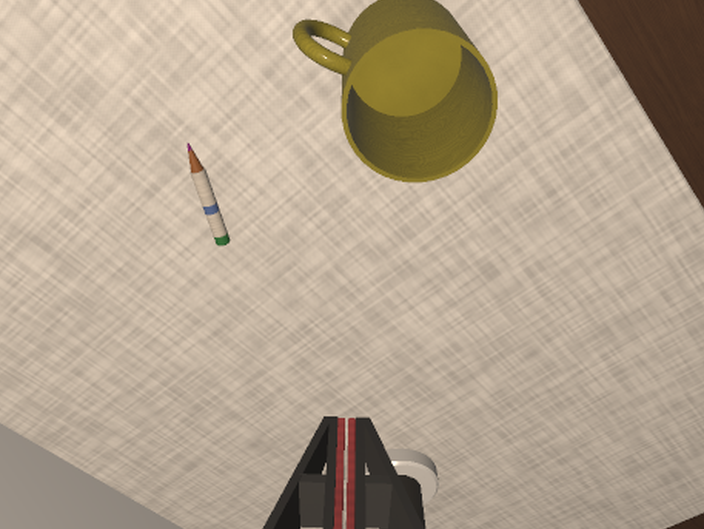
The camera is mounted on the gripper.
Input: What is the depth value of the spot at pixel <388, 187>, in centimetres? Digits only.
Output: 49
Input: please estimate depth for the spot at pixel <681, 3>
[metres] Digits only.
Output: 1.21
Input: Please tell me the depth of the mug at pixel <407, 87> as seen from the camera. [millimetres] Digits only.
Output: 445
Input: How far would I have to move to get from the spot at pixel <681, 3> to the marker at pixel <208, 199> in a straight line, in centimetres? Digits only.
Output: 116
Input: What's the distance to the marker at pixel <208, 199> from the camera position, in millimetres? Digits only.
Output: 485
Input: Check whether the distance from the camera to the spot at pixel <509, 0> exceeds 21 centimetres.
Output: Yes.
